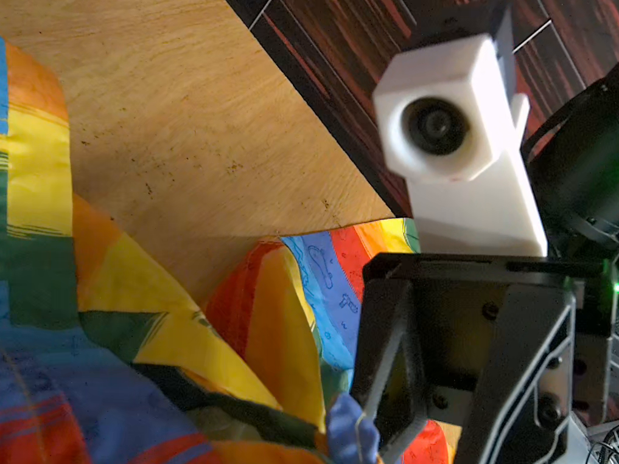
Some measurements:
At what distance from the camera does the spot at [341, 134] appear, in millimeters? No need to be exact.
577
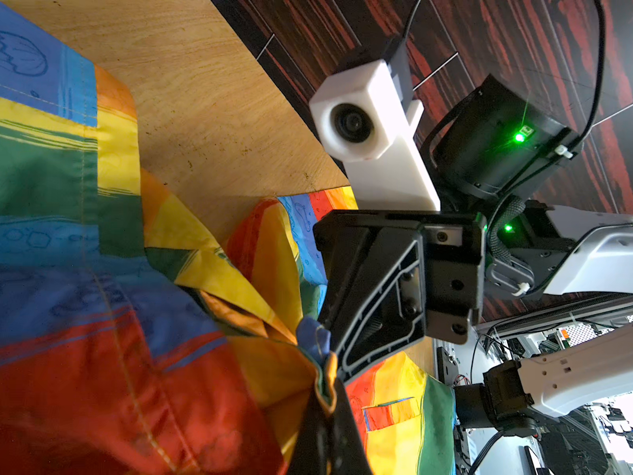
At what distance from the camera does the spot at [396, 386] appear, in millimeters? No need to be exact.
388
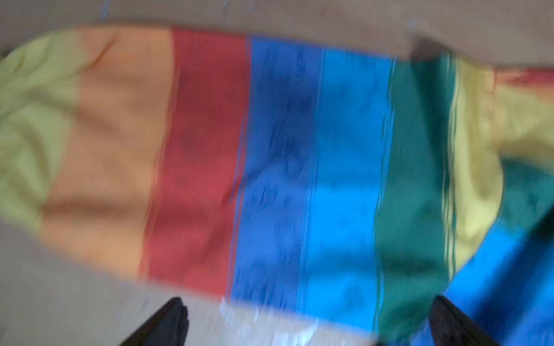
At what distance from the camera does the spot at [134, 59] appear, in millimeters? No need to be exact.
190
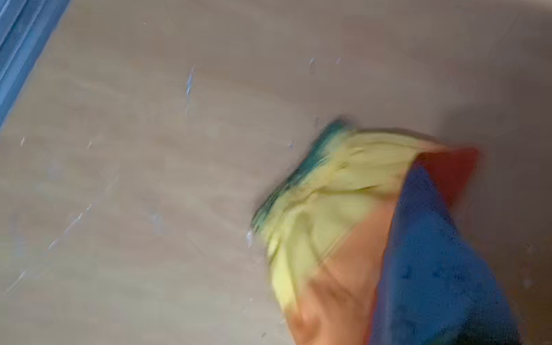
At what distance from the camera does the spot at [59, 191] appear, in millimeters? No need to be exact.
363
